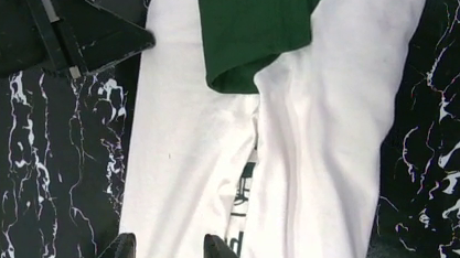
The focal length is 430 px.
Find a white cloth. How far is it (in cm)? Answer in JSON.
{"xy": [321, 107], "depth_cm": 32.9}
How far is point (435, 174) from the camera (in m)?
0.313
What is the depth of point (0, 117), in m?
0.515
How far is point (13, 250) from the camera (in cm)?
52.3
